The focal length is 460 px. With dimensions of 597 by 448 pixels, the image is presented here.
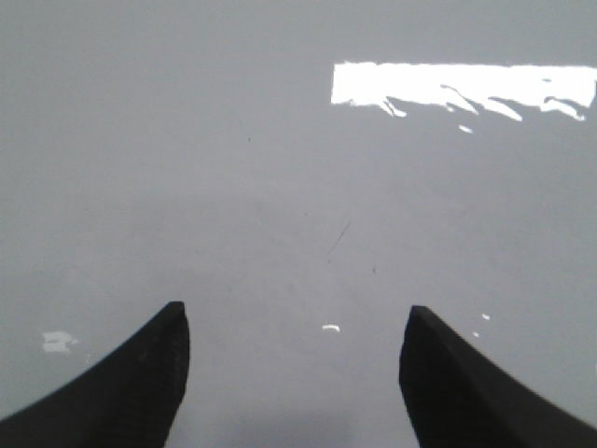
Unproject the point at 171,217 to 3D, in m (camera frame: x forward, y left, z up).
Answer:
(0.207, 0.057, -0.005)

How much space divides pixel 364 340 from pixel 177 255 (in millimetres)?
90

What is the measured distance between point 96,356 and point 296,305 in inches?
3.48

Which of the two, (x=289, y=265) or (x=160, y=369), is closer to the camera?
(x=160, y=369)

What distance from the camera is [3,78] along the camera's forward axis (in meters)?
0.217

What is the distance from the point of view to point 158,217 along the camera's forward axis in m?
0.207

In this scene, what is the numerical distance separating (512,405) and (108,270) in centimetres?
17.6

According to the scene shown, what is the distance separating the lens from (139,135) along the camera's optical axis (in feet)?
0.696

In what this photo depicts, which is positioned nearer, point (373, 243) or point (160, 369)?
point (160, 369)

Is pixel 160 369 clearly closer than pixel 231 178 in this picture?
Yes

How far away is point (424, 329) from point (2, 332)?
0.615ft

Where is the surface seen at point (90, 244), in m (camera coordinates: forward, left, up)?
(0.206, 0.093, -0.017)

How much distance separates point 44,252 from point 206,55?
0.115 m

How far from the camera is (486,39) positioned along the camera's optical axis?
8.49 inches

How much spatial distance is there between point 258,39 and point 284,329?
13.4 centimetres

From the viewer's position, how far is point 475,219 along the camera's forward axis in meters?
0.205

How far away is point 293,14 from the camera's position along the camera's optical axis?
0.718 feet

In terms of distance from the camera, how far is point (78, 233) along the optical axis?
207 millimetres

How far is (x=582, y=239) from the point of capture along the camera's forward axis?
203 millimetres

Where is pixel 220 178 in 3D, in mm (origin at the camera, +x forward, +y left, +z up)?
(209, 36, 12)

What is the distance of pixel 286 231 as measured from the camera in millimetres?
206
